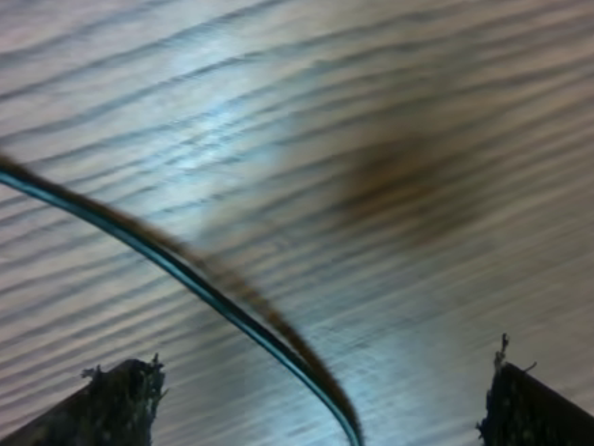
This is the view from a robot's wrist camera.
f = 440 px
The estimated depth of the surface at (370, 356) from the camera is 13.7 cm.
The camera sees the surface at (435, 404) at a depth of 14.0 cm.
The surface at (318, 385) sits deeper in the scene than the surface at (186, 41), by 2.0 cm.
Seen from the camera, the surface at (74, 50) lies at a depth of 11.8 cm.
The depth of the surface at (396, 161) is 12.3 cm.
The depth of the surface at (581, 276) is 13.0 cm.
